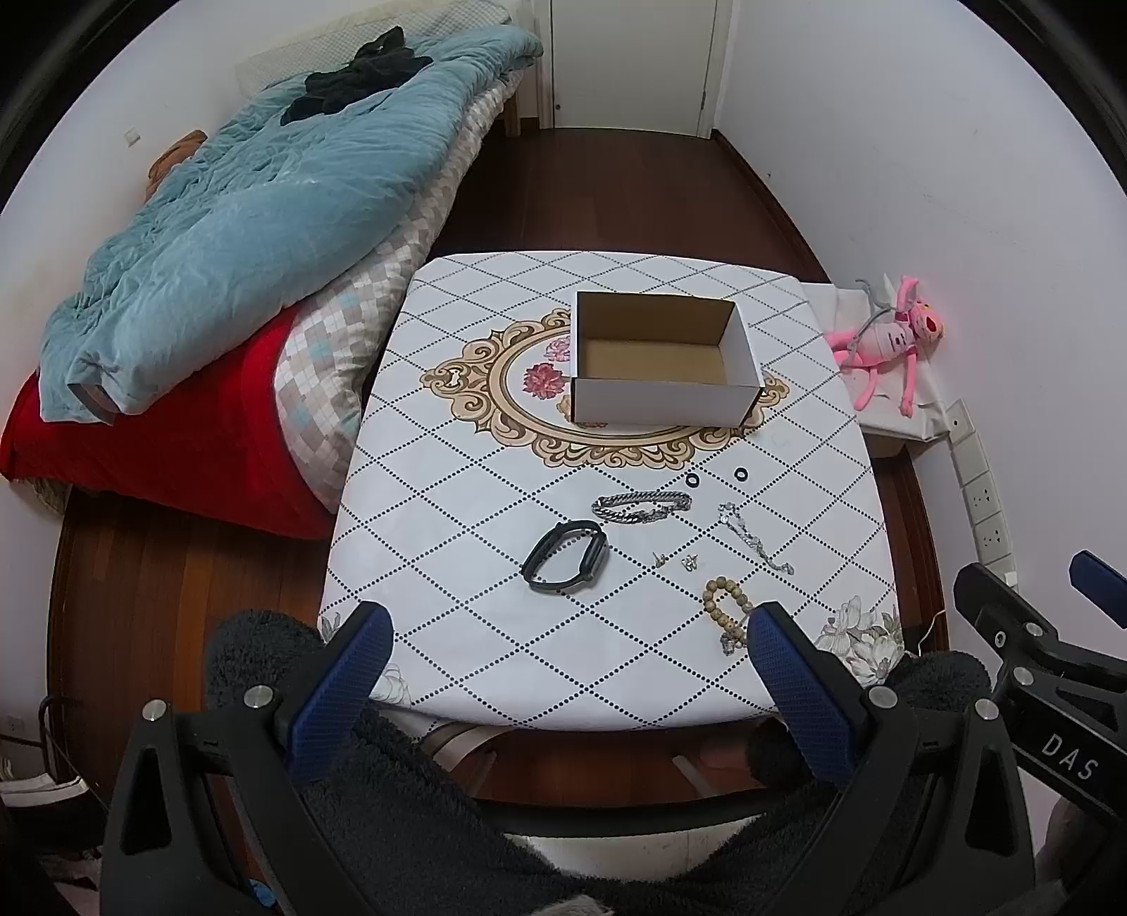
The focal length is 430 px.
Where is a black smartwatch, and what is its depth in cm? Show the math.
Pixel: (596, 552)
Opposite edges: (520, 570), (606, 541)
Size in pixels = sqrt((606 - 520)**2 + (570 - 541)**2) = 91 px
Physical size ~ 7.6 cm
Depth = focal length * physical size / size in pixels = 430 * 7.6 / 91 = 35.9 cm
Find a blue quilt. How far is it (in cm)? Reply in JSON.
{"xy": [272, 211], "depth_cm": 38.3}
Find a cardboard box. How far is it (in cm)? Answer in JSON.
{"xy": [651, 361], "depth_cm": 46.0}
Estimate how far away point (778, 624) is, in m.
0.093
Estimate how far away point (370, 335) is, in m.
0.517
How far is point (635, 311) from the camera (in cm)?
43.6
